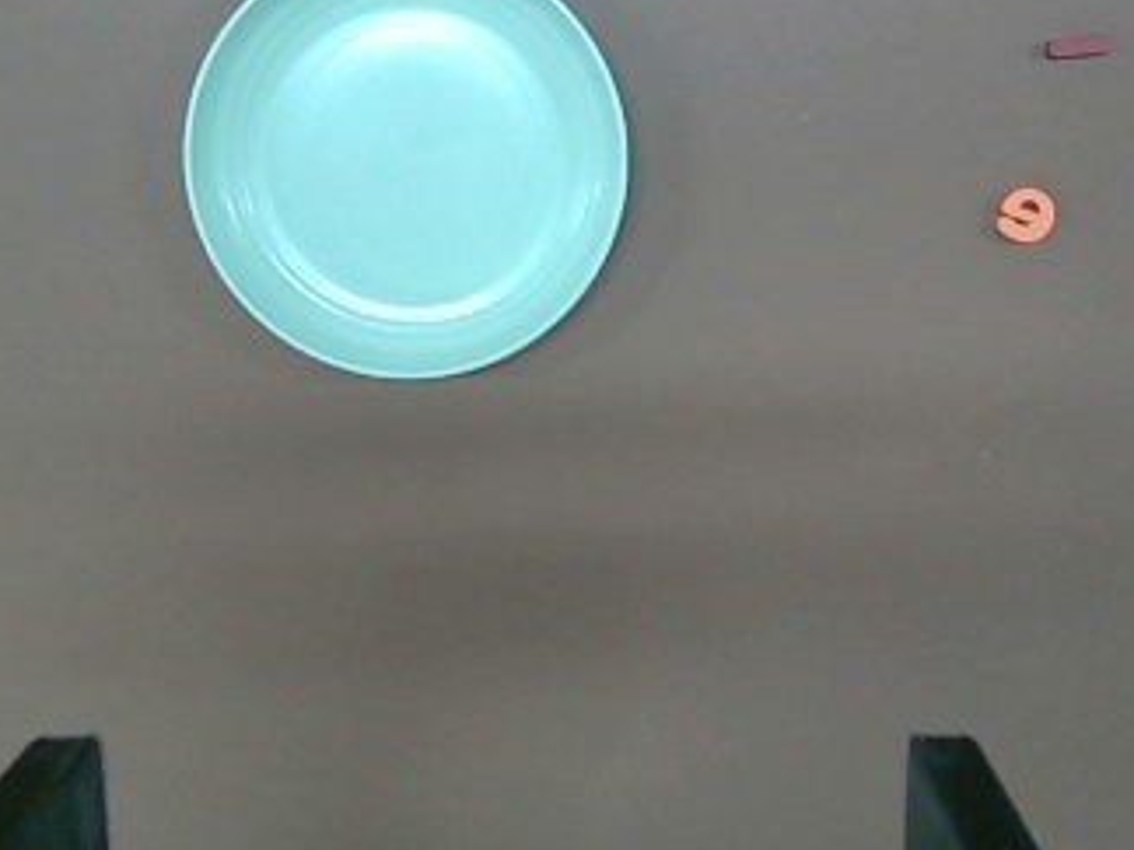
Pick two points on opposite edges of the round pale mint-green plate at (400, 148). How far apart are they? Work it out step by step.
True span ≈ 19.6 cm
Edge pixels: (183, 157), (624, 157)
Span in the image = 624 − 183 = 441 px
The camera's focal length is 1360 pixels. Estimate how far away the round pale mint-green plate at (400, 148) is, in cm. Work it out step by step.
Distance = focal length × true span / span in the image = 1360 × 19.6 / 441 = 60.4 cm
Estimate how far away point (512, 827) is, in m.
0.675
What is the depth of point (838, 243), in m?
0.637
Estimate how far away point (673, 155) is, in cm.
63.0
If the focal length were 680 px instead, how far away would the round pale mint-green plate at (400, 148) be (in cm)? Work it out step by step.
Distance = focal length × true span / span in the image = 680 × 19.6 / 441 = 30.2 cm
